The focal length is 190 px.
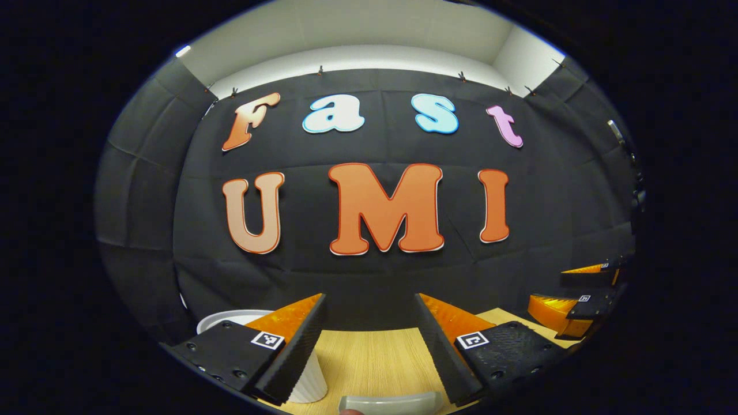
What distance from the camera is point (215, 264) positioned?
12.78 inches

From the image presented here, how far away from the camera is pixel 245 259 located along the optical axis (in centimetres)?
33.1

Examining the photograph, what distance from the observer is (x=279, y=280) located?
0.33 meters

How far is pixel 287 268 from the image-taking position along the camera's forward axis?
331mm

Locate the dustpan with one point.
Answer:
[391,402]

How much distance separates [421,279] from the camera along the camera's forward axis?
0.34m

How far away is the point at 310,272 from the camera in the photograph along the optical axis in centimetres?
33.2
